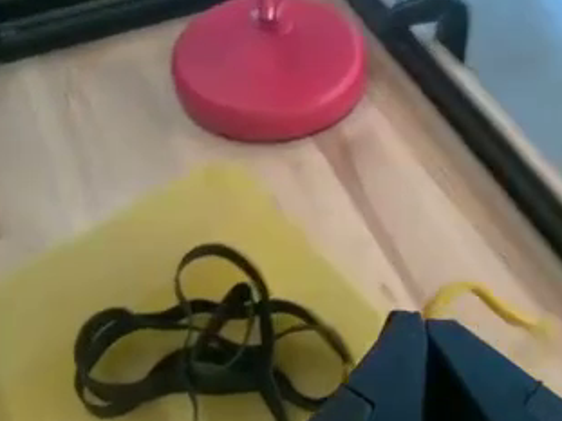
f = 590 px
Measured from the camera, the closer of the spot at (138, 58) and the spot at (179, 369) is the spot at (179, 369).
Of the spot at (46, 212) and the spot at (385, 38), the shallower in depth is the spot at (46, 212).
From the viewpoint of this photo, the spot at (434, 188) is 391 mm away.
From the lens, the spot at (418, 261) is about 356 mm away.
From the viewpoint of this photo, the spot at (22, 333) is 312 mm away.
